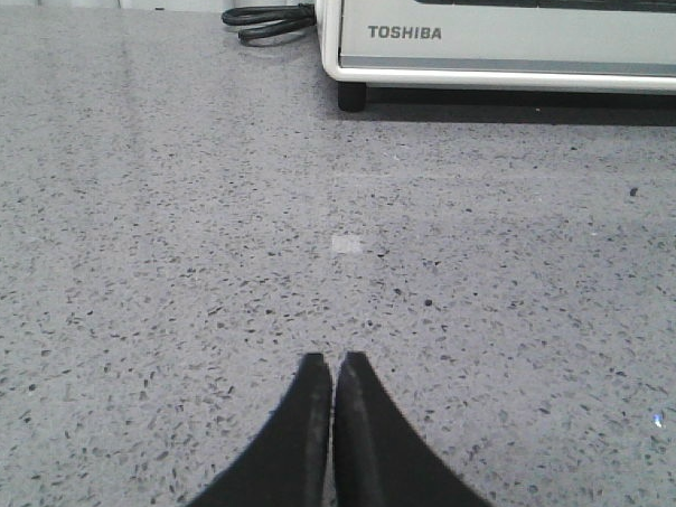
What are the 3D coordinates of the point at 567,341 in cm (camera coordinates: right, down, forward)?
(7.9, 3.0, 19.1)

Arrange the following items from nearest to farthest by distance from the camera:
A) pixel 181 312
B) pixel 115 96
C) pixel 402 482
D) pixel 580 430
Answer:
pixel 402 482, pixel 580 430, pixel 181 312, pixel 115 96

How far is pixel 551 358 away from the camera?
0.607 feet

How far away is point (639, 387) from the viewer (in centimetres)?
17.6

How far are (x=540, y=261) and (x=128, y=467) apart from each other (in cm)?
16.6

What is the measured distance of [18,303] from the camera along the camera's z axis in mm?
198

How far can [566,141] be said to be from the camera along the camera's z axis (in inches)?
12.48

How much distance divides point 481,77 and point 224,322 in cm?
20.4

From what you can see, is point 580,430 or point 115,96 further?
point 115,96

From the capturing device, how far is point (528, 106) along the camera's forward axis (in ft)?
1.175

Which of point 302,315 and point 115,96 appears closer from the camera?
point 302,315

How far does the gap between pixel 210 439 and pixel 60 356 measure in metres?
0.061

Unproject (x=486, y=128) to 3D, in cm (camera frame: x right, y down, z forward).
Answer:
(8.9, -7.5, 33.1)

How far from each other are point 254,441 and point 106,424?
9.9cm

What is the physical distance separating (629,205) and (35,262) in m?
0.260

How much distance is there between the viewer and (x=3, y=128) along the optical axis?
1.022 feet

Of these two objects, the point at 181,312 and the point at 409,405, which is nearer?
the point at 409,405

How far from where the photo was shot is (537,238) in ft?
0.778

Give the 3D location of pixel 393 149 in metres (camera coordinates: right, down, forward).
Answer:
(0.031, -0.058, 0.304)

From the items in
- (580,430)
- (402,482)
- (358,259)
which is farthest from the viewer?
(358,259)

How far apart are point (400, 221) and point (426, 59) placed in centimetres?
11.5

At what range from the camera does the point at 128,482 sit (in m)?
0.147

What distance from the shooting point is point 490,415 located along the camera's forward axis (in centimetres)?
16.7
